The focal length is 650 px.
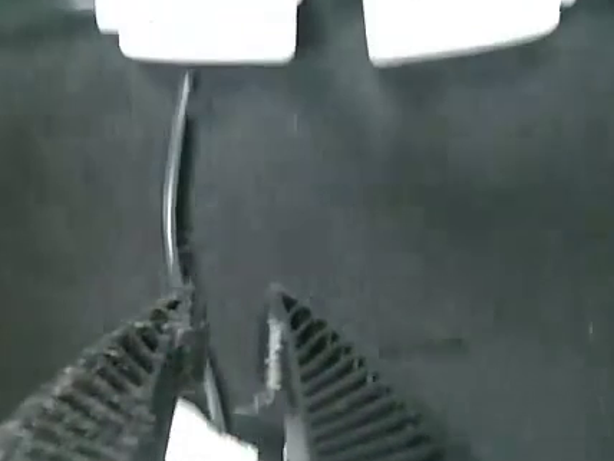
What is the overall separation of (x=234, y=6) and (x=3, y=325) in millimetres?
127

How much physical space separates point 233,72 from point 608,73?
0.362 feet

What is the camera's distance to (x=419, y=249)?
0.208 meters

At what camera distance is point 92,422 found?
9.2 centimetres

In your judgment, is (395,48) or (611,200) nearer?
(395,48)

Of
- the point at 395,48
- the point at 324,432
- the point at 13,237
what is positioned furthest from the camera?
the point at 13,237

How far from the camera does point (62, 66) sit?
0.192 meters

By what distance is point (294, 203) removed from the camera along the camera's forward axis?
8.00 inches

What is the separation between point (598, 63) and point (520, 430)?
0.117 meters

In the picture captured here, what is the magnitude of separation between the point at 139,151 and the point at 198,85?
0.090ft

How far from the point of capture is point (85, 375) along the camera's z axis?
0.334 feet

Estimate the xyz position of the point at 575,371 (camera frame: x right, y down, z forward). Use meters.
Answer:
(0.086, 0.045, 0.218)

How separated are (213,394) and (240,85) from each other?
10.1cm

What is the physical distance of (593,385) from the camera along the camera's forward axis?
0.219m

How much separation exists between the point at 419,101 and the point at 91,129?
3.96 inches

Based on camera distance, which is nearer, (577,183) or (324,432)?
(324,432)

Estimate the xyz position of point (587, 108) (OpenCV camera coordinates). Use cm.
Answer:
(8.3, -3.6, 20.1)

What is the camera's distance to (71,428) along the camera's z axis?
90 millimetres

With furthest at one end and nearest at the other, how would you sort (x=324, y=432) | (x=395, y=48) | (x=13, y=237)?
(x=13, y=237) > (x=395, y=48) > (x=324, y=432)

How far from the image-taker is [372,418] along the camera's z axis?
0.097 m

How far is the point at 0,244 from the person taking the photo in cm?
20.3

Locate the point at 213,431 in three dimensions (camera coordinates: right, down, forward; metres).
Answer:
(-0.031, 0.067, 0.216)
